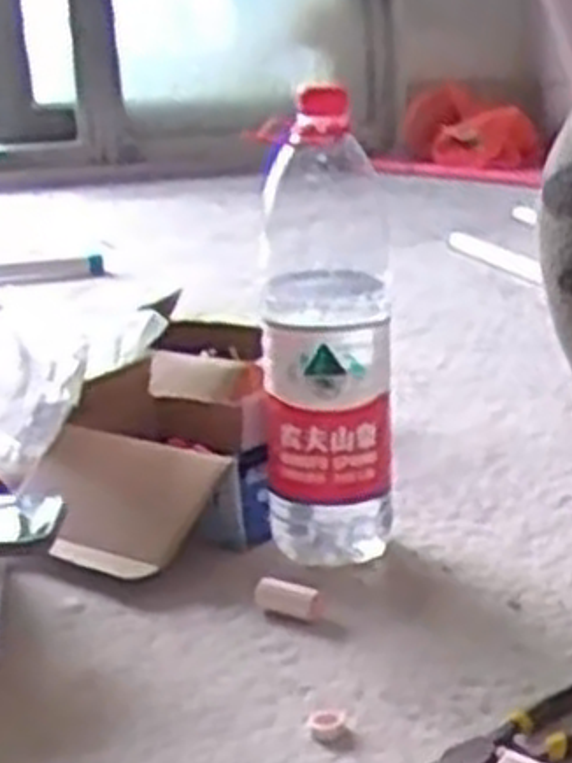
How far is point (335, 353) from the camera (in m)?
0.86
